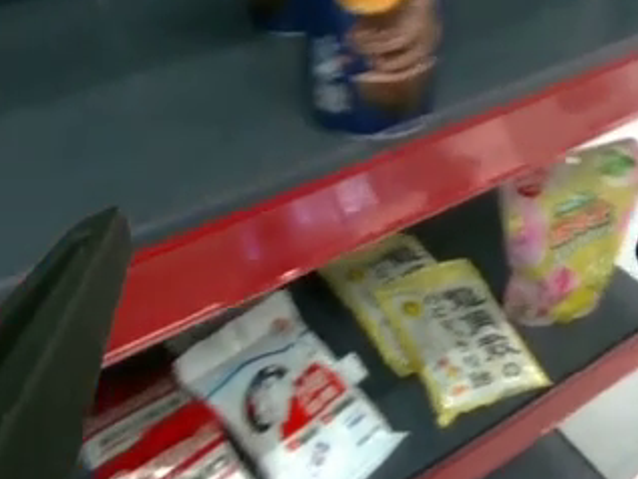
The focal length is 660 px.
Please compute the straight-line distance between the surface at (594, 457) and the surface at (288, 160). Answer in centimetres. 105.4
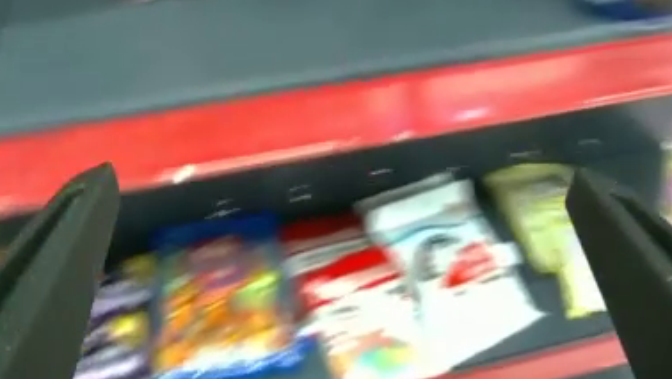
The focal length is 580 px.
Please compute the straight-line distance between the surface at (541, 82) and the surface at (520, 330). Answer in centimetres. 40.5
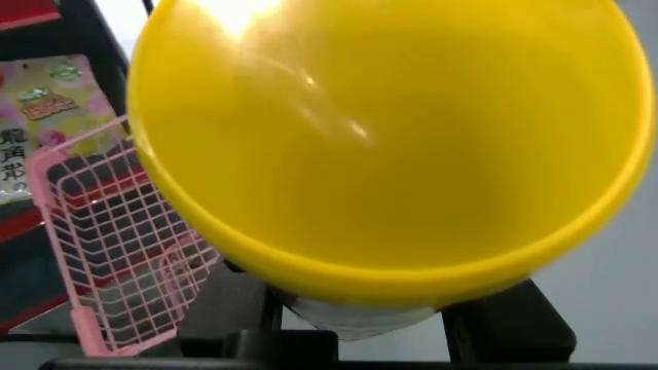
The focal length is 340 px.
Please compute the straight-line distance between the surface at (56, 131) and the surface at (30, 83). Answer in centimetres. 9.4
